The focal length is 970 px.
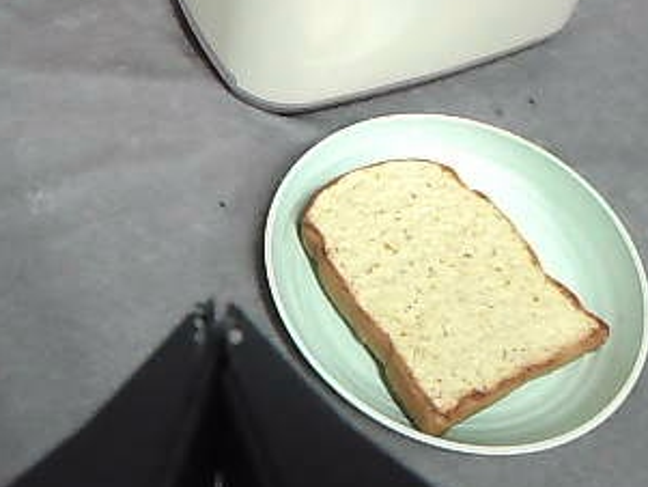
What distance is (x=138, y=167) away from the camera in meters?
0.548

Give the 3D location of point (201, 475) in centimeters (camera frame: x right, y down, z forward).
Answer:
(-1.4, 2.5, 11.0)

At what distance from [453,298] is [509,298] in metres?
0.029

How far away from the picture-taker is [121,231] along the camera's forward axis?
1.721 ft

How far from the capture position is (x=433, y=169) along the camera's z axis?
0.544 m

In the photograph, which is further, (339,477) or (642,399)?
(642,399)

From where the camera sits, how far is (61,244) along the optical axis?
0.514m

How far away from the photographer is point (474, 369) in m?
0.481

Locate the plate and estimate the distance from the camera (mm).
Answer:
[580, 235], 538 mm

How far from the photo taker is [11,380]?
0.471 metres

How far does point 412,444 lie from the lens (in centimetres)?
48.8

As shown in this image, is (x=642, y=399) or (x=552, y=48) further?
(x=552, y=48)

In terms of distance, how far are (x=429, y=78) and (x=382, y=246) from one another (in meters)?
0.146

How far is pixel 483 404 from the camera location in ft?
1.561

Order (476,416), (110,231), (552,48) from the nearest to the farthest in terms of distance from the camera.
1. (476,416)
2. (110,231)
3. (552,48)

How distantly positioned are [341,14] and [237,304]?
0.532 feet

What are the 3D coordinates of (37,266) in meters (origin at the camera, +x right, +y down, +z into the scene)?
(-0.150, 0.013, 0.506)

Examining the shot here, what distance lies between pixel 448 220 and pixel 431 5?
0.388 feet
